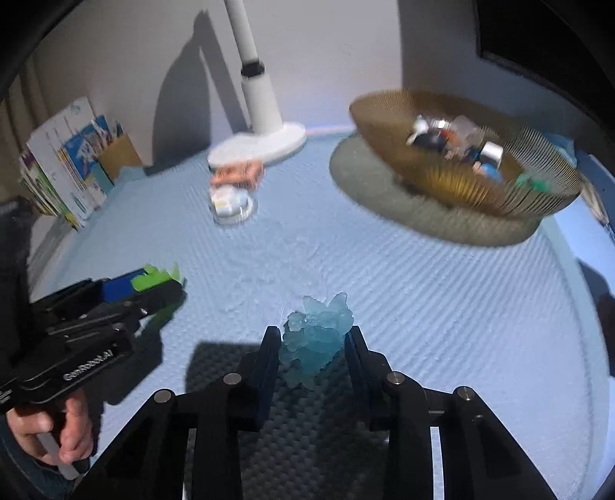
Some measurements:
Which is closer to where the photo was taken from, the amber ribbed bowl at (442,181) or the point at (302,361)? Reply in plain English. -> the point at (302,361)
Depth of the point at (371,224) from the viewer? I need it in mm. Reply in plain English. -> It's about 200 mm away.
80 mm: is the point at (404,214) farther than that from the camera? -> yes
